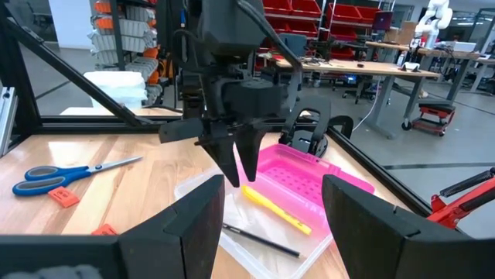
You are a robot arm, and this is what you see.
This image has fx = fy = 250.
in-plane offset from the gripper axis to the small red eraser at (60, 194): 0.300 meters to the left, 0.155 meters down
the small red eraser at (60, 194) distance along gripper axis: 0.231 meters
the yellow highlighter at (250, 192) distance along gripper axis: 0.255 meters
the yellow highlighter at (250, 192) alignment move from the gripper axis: 0.009 meters to the left, 0.166 meters down
